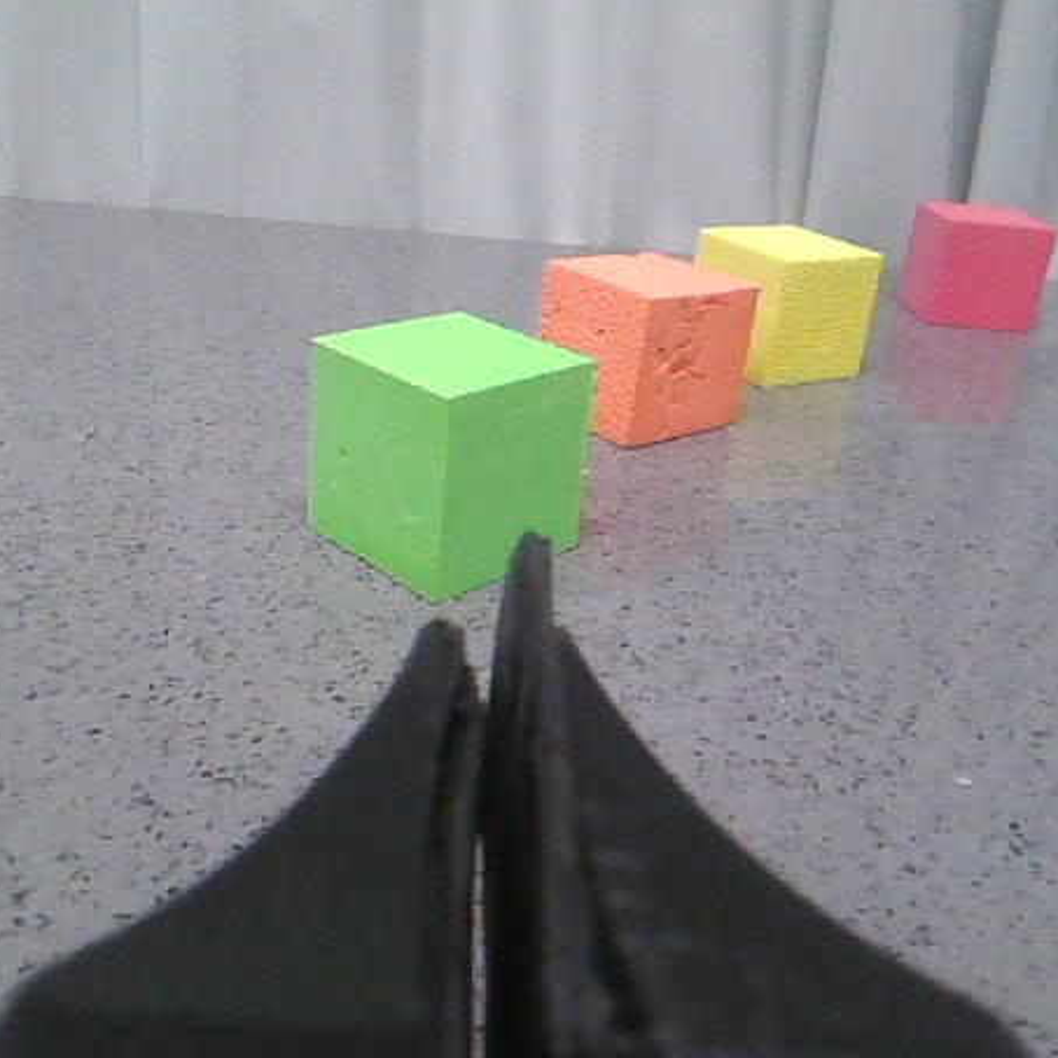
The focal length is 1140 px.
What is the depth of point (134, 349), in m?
0.500
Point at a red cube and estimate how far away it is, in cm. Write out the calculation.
Pixel: (979, 258)
Edges: (909, 252), (1043, 281)
Apparent span = √((1043 - 909)² + (281 - 252)²) = 137 px
Real span ≈ 7.5 cm
Distance = focal length × real span / apparent span = 1140 × 7.5 / 137 = 62.4 cm
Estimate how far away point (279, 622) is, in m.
0.304
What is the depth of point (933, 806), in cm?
25.6
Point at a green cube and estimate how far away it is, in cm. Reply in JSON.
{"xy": [449, 416], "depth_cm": 29.9}
